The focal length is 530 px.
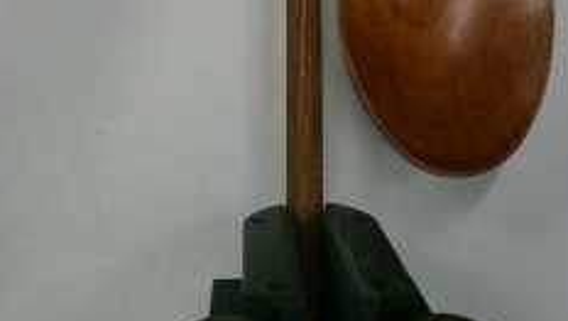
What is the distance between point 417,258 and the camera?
117mm

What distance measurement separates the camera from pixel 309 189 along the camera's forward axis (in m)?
0.098

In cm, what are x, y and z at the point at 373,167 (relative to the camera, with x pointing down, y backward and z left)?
(0.2, -11.8, -1.9)

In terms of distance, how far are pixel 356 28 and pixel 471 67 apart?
2.5 centimetres

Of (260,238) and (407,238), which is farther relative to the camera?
(407,238)

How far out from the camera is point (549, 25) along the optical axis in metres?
0.107

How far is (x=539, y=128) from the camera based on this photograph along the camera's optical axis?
0.120m

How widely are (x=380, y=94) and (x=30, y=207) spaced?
0.255 feet

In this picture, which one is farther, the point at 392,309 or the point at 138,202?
the point at 138,202

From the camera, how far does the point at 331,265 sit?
87 mm

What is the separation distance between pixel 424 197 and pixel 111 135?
2.74 inches

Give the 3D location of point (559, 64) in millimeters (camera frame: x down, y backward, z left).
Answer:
(-20, -120, -60)

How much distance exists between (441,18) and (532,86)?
23 millimetres

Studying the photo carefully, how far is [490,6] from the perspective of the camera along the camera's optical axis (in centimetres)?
11.1

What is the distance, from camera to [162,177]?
11.5cm

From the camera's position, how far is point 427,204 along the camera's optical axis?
4.64 inches
